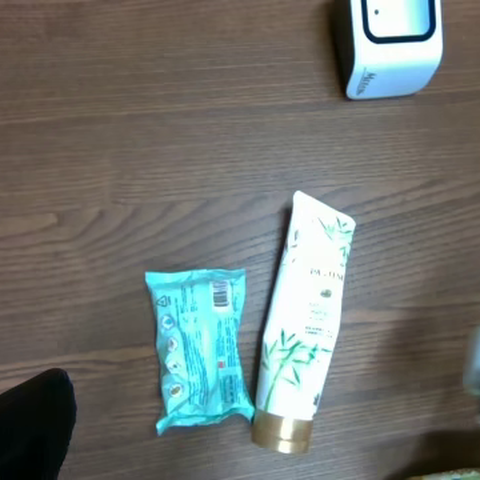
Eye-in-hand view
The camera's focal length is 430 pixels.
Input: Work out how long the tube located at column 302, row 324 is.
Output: Around 20.3 cm long.
